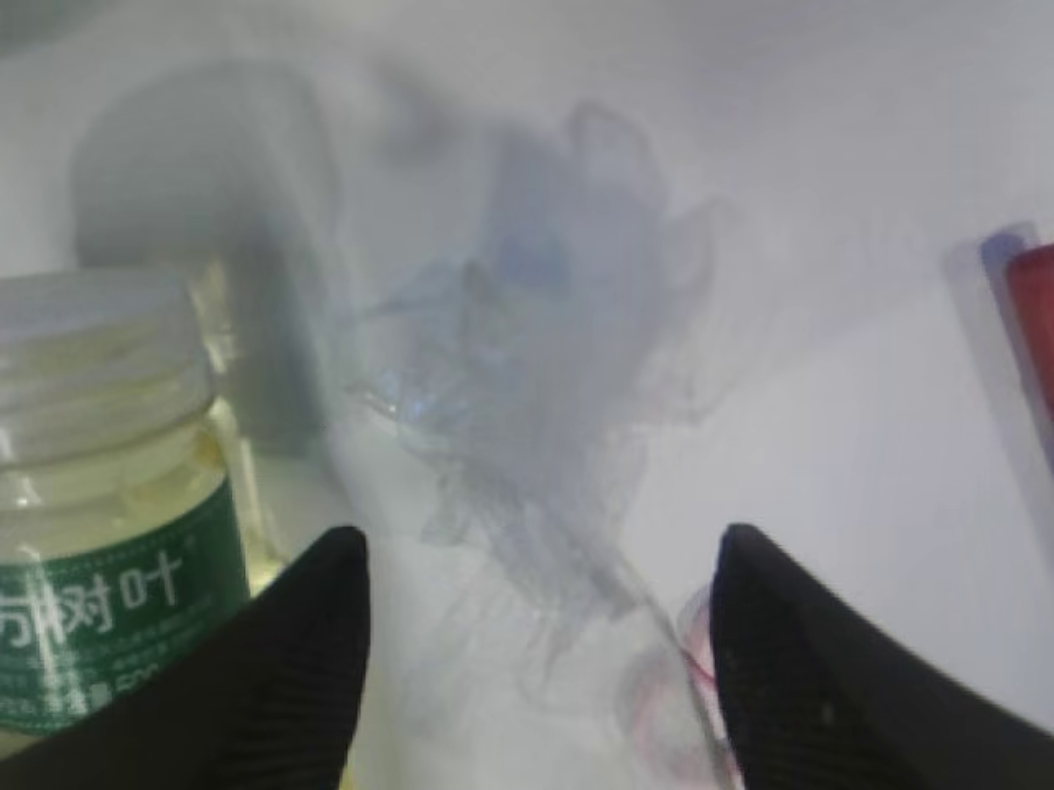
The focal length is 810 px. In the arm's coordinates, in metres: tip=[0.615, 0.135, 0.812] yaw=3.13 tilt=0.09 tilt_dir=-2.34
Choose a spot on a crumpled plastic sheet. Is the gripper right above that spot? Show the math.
Crumpled plastic sheet: at (527, 377)
Going straight down, the gripper lands at: (527, 460)
Error right in the picture ≈ 0.000 m
Error up in the picture ≈ 0.018 m
Picture right, in the arm's axes = (cos(yaw), sin(yaw)) = (cos(3.13), sin(3.13)) = (-1.000, 0.012)
Picture up, in the arm's axes = (-sin(yaw), cos(yaw)) = (-0.012, -1.000)
Move = error right × picture right + error up × picture up = 0.000 × (-1.000, 0.012) + 0.018 × (-0.012, -1.000) = (0.000, -0.018) m
Target = tip + move = (0.615, 0.135) + (0.000, -0.018) = (0.615, 0.117) m
Distance to move = √(0.000² + (-0.018)²) = 0.018 m
Lined up (within 0.02 m)? 0.018 < 0.02, so yes
